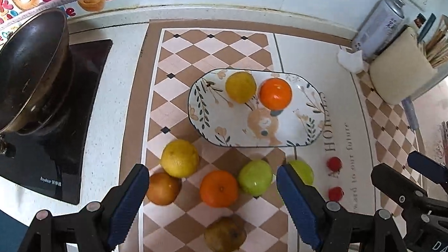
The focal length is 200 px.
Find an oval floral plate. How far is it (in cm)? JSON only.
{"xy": [226, 128], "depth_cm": 36.2}
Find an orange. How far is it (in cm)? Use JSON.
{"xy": [275, 93], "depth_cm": 34.5}
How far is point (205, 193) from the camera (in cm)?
28.5
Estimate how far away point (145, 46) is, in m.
0.44
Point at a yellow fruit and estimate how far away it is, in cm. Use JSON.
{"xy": [240, 87], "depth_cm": 34.6}
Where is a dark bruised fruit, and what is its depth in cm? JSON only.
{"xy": [225, 235], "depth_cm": 24.5}
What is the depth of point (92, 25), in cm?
45.3
